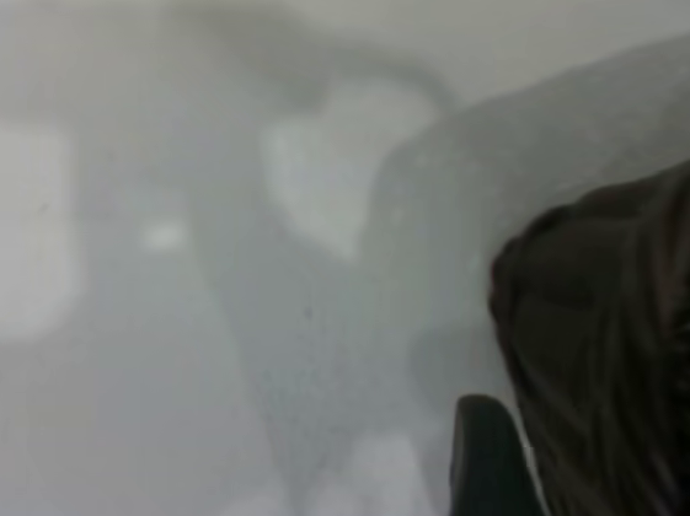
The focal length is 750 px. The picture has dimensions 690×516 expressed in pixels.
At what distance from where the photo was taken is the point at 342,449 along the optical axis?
217 mm

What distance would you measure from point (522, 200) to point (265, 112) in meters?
0.081

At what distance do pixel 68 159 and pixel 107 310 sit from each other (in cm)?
3.9

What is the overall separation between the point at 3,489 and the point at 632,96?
0.684 ft

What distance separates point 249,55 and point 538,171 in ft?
0.298

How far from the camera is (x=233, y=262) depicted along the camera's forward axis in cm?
20.2

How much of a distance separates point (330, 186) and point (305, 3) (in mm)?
48

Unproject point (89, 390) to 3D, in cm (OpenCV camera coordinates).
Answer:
(-6.6, 3.4, 19.5)

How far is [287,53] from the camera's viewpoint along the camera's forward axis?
20.1cm

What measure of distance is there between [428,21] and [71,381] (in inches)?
5.34

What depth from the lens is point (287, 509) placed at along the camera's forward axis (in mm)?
214

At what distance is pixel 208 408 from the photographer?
8.06 inches

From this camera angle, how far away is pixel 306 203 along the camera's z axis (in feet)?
0.677

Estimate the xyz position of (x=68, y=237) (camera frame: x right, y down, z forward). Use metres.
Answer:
(-0.069, -0.005, 0.190)

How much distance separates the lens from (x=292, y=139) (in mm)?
203

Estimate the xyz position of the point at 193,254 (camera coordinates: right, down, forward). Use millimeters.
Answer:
(-40, -1, 199)

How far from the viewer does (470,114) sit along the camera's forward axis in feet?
0.713

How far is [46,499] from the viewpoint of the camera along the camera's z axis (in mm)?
195
